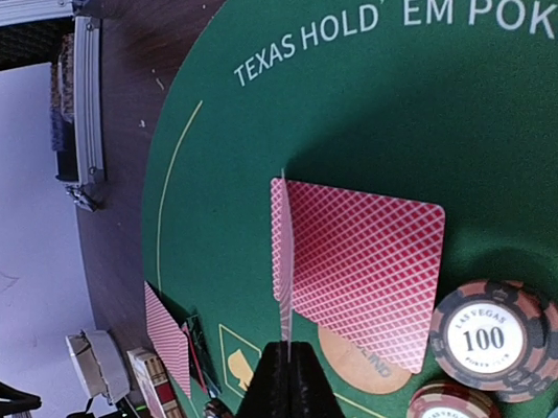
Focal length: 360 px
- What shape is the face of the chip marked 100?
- Round
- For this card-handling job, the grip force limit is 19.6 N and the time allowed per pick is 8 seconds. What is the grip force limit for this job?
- The grip force limit is 19.6 N.
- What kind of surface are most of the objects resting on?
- A green poker mat
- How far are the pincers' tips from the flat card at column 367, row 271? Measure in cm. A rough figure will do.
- 5cm
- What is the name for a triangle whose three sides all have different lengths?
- A scalene triangle
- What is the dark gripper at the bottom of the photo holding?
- A thin playing card
